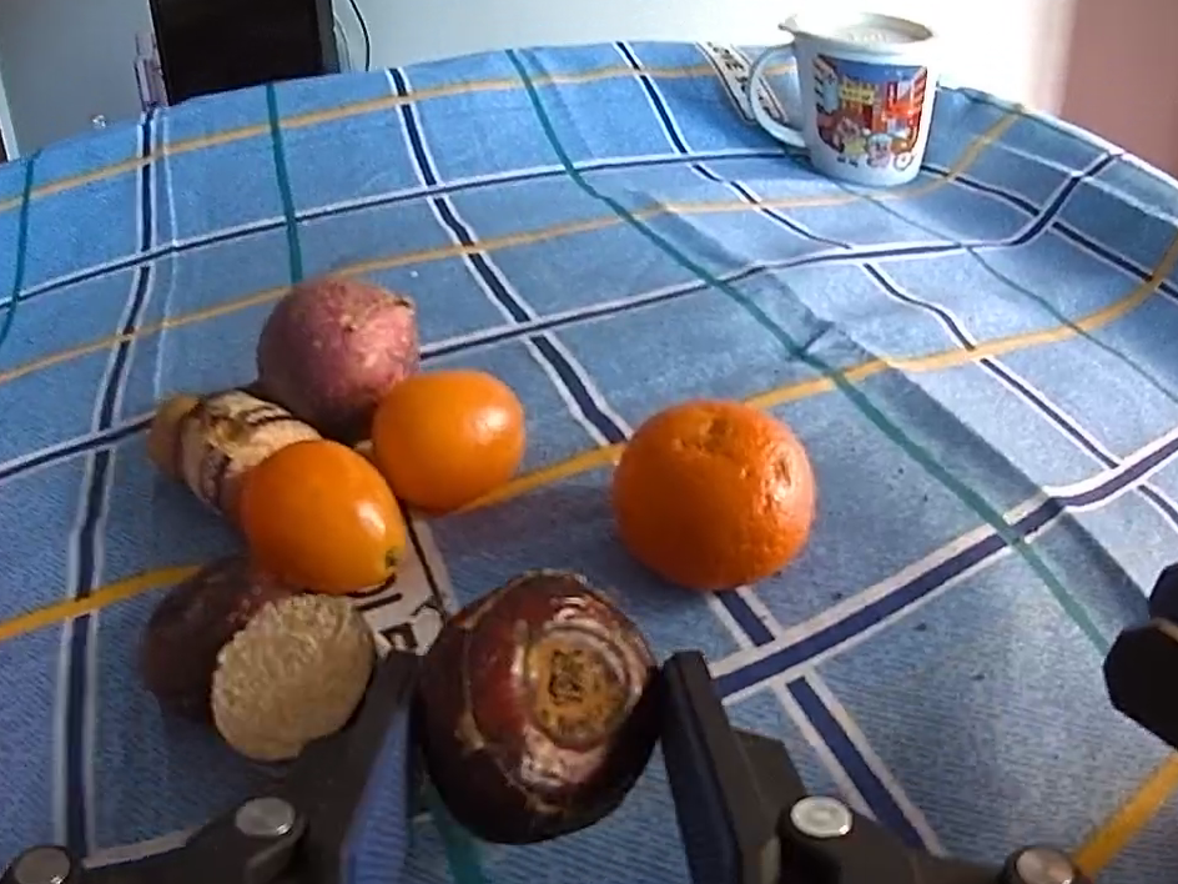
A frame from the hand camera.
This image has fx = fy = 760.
A list sorted from nearest to farthest from the camera puts the brown round fruit seen at (534, 722) before the printed mug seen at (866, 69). Is that order correct or wrong?

correct

Reading the scene left to right like a line of text, which comes first, the brown round fruit seen at (534, 722) or the printed mug?

the brown round fruit

Would moving the gripper leftward in the image take it from the brown round fruit seen at (534, 722) toward the printed mug?

no

